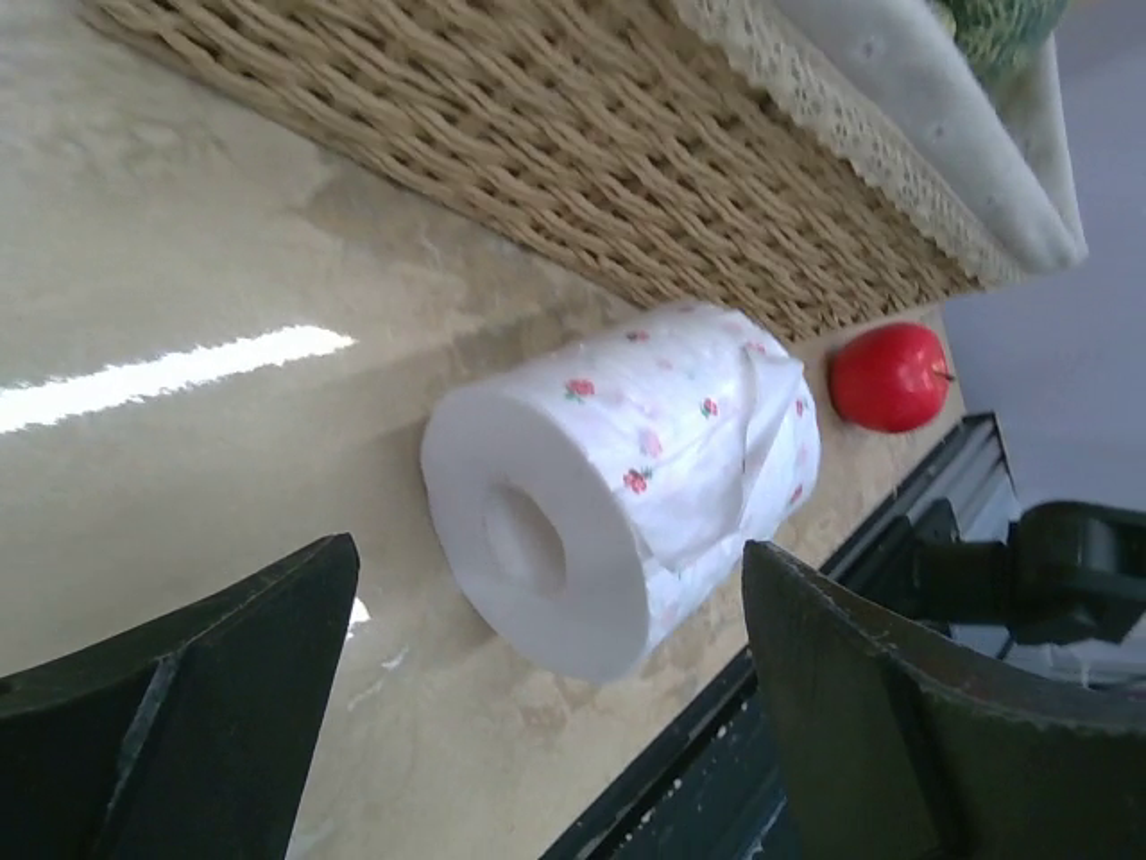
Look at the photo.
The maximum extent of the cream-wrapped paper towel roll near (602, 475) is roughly 15.1 centimeters.
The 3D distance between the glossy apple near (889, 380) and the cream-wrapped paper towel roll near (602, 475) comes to 33.7 centimeters.
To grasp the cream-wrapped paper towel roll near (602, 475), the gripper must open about 9.7 centimeters.
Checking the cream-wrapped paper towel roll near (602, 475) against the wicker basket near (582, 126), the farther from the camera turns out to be the wicker basket.
